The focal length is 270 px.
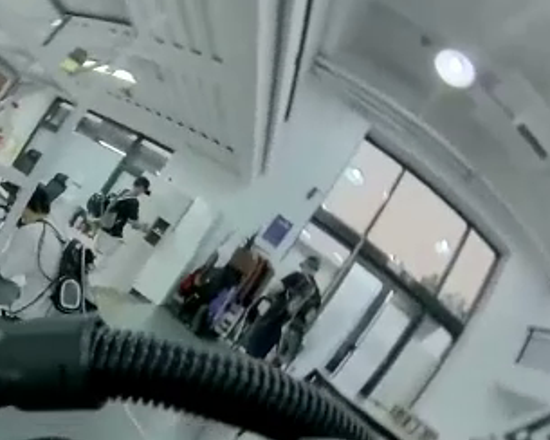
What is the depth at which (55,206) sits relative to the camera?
3.776 metres

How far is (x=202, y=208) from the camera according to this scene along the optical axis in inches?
159.47

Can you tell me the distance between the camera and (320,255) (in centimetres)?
467.2

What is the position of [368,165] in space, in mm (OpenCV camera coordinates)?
(1682, -1014, 5251)

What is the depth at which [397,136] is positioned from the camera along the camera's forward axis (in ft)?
16.750

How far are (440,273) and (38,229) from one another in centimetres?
579.9

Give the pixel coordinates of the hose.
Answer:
(163, 370)

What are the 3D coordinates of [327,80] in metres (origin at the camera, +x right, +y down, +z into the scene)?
(0.991, -2.483, 5.088)

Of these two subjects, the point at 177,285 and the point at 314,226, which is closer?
the point at 177,285

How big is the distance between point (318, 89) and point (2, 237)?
17.592 feet

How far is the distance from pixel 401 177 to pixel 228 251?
355.4cm

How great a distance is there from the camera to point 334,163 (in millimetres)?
4926

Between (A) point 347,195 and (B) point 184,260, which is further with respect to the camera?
(A) point 347,195

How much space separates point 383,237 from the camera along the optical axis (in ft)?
16.133

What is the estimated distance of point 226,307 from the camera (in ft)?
11.922

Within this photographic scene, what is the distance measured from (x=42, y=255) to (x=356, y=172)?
4.939 metres

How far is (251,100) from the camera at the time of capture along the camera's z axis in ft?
9.133

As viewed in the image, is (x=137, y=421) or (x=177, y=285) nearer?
(x=137, y=421)
